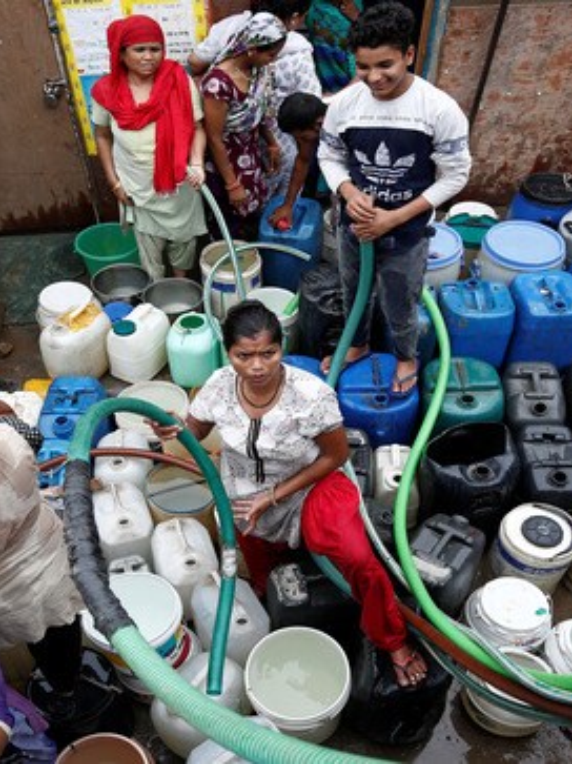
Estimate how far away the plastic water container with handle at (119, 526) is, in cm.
341.0
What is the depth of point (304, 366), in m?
4.088
